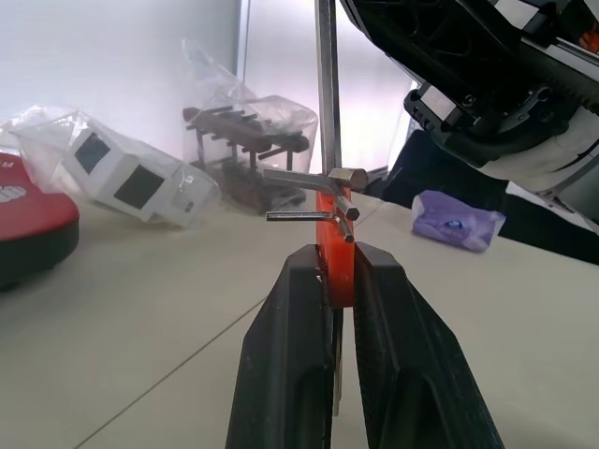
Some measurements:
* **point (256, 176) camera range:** 554 mm
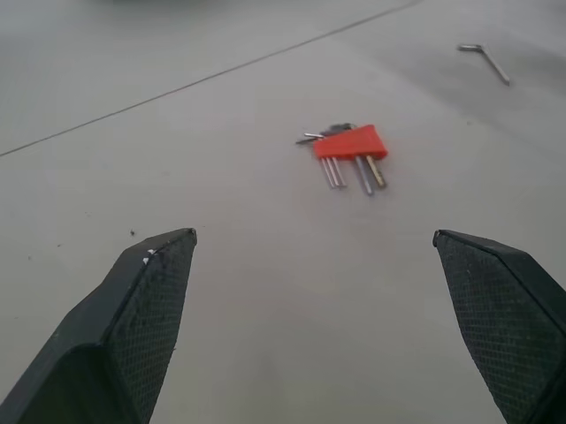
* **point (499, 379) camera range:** 72 mm
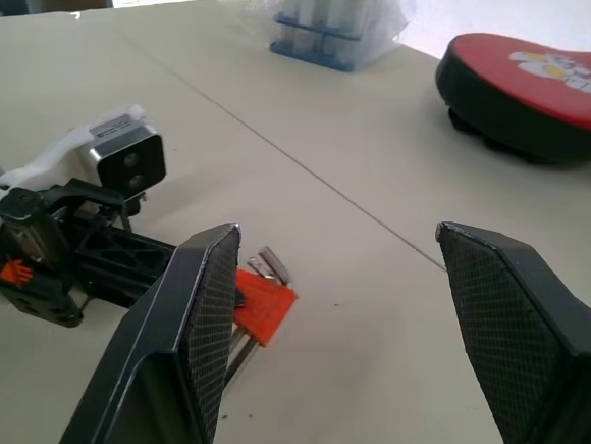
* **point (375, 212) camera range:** 334 mm
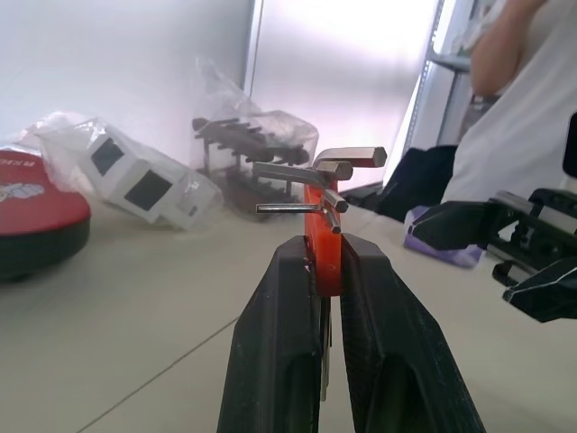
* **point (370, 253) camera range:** 80 mm
